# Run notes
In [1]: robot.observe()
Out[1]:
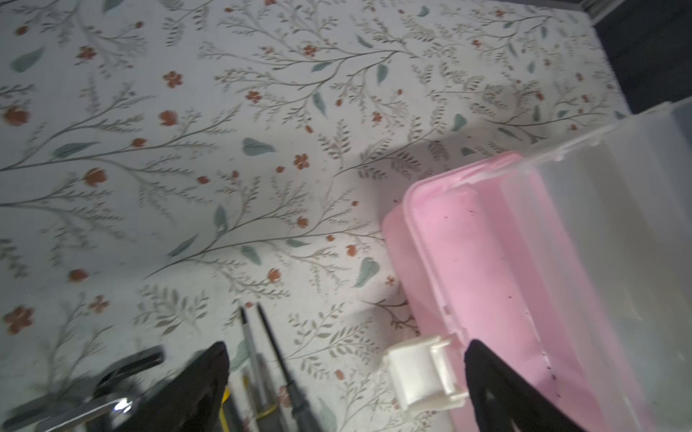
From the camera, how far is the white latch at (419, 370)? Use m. Depth: 0.195 metres.
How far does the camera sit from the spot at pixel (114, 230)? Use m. Close to 0.198 metres.
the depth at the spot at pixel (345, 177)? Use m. Approximately 0.262 metres.
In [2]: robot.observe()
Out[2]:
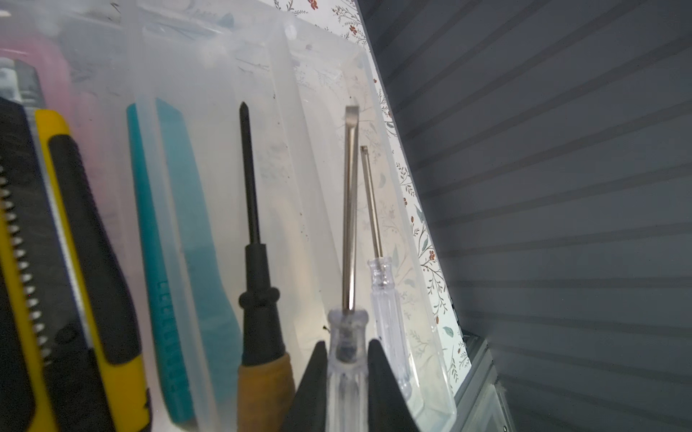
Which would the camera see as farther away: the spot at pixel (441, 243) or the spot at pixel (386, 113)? It would be the spot at pixel (441, 243).
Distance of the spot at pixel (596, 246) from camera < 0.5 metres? Yes
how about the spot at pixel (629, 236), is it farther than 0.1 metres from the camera Yes
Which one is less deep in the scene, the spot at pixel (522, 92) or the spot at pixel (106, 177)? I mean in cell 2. It looks like the spot at pixel (106, 177) is nearer.
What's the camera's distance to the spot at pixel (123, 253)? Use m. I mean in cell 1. That's 0.196 metres.
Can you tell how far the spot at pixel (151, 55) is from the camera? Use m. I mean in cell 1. 0.236 metres, roughly.
